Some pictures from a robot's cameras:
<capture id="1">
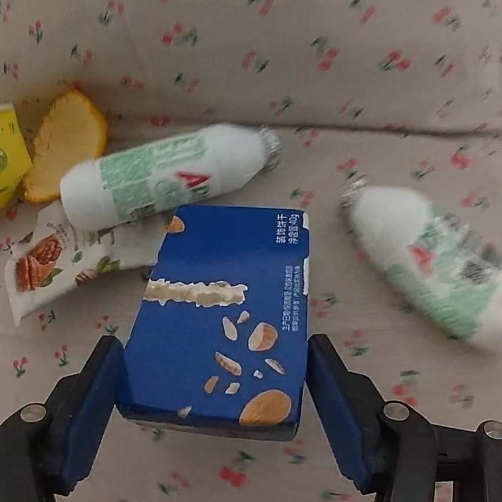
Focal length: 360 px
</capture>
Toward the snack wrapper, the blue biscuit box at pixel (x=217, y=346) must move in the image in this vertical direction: up.
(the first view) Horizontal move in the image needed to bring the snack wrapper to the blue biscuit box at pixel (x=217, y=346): right.
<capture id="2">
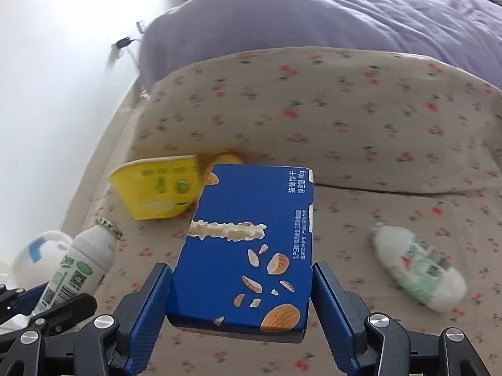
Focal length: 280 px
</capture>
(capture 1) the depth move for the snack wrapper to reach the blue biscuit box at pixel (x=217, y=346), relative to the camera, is closer
